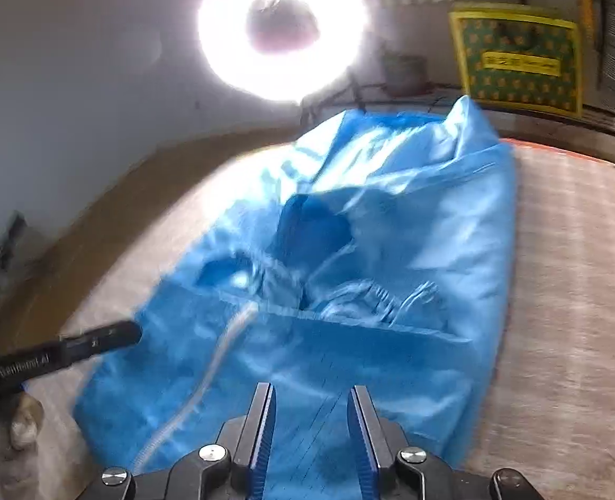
(1) distance camera pixel (x=297, y=495)
I need it in inches. Return JSON.
Solution: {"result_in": 4.3}
(2) Say the depth of pixel (x=316, y=158). I need it in inches. Return JSON.
Solution: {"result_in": 16.1}
(3) Give me the direct distance from pixel (x=341, y=171) to pixel (x=316, y=158). I need it in inches. Return JSON.
Solution: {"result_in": 2.6}
(4) Depth estimate for pixel (x=434, y=203), please. I need it in inches. Return JSON.
Solution: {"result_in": 9.5}
(5) Which is more close to camera, pixel (x=57, y=107) or pixel (x=341, y=171)? Return JSON.
Solution: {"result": "pixel (x=341, y=171)"}
(6) Can you tell how far pixel (x=295, y=392) is from the camera (inches)? Return JSON.
Solution: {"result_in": 5.9}
(7) Kindly provide the distance between pixel (x=333, y=153) and pixel (x=297, y=495). I need it in inches. Return JSON.
Solution: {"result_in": 14.9}
(8) What's the camera depth reading for pixel (x=333, y=153) (inches)? Return JSON.
Solution: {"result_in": 16.1}
